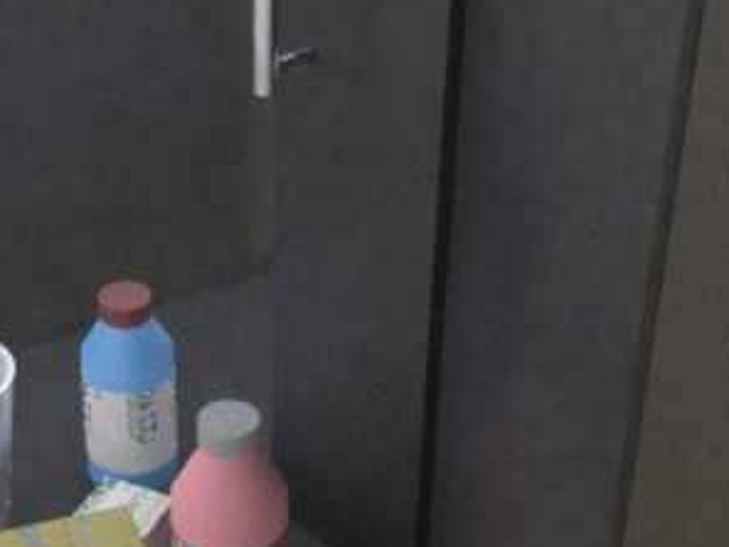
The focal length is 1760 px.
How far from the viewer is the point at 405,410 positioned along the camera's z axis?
0.89m

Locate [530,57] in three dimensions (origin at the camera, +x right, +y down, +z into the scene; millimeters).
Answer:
(58, -76, 633)

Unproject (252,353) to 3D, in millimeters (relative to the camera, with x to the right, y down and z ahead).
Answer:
(-73, 53, 1157)

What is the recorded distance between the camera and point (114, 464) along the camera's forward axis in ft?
3.35

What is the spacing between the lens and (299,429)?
38.33 inches

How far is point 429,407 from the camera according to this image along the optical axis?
88.6 centimetres

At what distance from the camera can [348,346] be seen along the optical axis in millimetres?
911

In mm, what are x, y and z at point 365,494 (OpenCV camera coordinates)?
(0, 118, 947)

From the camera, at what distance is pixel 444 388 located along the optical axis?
0.87m

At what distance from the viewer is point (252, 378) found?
3.719ft

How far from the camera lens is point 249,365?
3.756ft

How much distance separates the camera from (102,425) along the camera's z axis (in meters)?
1.01
